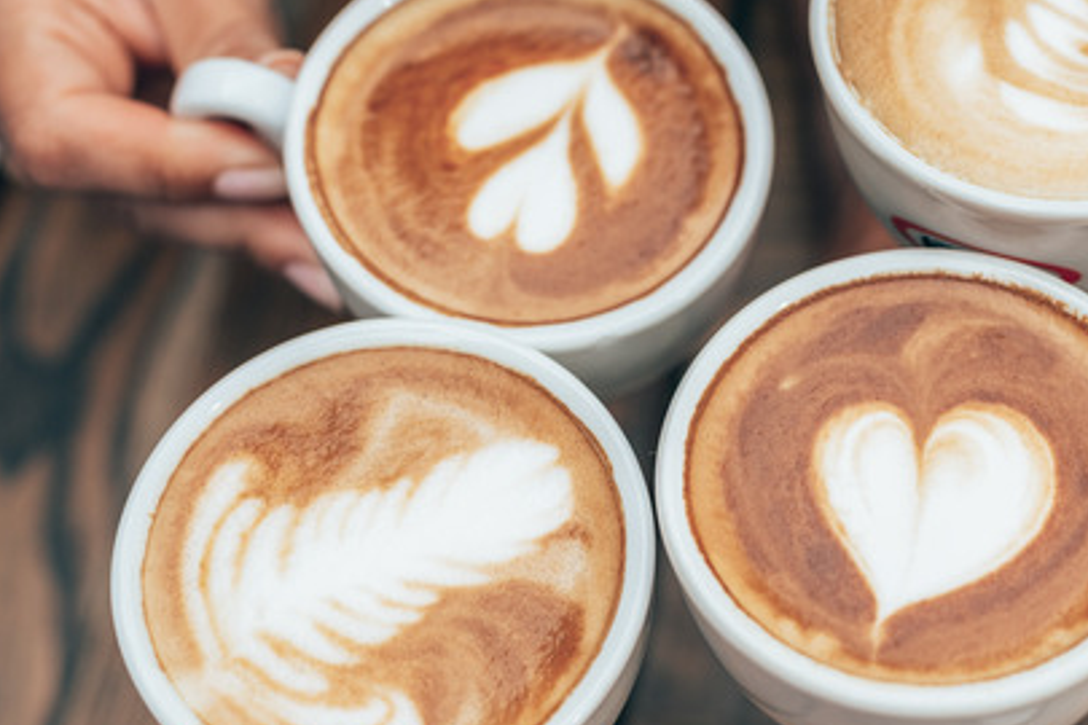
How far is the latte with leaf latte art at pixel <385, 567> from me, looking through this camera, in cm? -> 37.4 centimetres
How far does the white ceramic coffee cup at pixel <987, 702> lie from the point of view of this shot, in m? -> 0.340 metres
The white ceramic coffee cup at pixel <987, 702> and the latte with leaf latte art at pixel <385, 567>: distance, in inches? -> 4.5 inches
